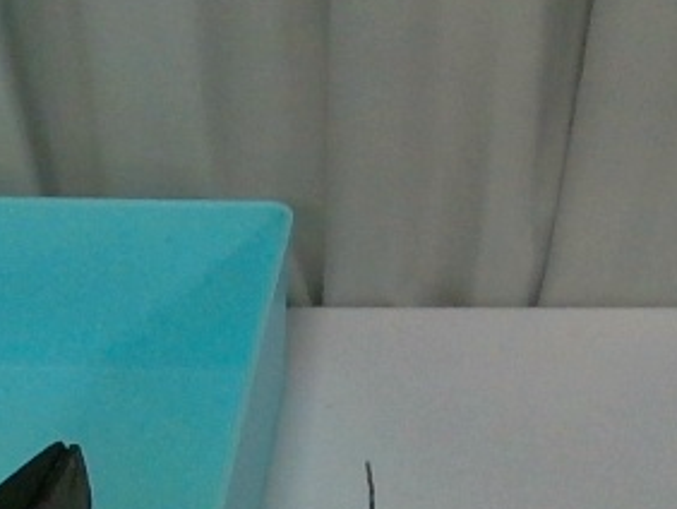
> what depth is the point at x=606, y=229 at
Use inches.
20.9 in
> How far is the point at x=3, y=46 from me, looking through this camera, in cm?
47.0 cm
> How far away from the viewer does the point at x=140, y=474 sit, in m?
0.455 m
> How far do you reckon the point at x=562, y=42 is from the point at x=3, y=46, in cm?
27.5 cm
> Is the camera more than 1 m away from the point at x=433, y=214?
no
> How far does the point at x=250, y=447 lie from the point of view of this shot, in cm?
38.0 cm
